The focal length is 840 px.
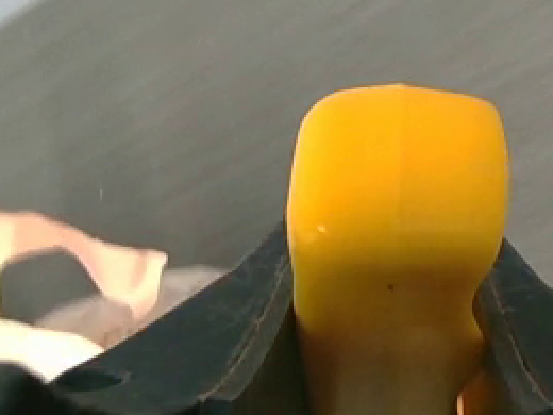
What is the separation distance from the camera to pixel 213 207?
0.536m

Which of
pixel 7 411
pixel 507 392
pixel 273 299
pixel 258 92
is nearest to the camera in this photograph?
pixel 7 411

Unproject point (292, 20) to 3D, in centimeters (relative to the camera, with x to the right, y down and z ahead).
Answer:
(1.1, -11.8, 52.3)

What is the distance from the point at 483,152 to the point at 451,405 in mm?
40

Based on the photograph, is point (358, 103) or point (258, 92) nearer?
point (358, 103)

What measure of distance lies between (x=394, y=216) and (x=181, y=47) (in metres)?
0.497

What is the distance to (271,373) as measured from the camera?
0.087 meters

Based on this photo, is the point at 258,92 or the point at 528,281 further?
the point at 258,92

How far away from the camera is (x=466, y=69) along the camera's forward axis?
0.455 m

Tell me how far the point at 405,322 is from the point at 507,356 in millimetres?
19

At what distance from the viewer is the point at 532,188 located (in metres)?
0.426

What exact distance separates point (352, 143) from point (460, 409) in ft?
0.148

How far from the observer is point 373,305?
0.097 meters

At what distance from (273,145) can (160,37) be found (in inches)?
4.97

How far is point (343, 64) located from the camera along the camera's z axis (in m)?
0.498

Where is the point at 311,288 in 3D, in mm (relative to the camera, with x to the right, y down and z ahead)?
(4, 9, 97)

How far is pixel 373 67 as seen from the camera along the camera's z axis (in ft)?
1.597

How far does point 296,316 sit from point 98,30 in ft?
1.785

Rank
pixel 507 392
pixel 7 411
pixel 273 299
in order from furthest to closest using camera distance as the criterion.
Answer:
pixel 273 299 → pixel 507 392 → pixel 7 411

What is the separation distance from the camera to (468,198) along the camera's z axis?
0.090 meters

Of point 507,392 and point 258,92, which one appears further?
point 258,92

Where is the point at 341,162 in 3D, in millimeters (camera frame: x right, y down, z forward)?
(7, -5, 91)

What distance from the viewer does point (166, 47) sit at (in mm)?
575
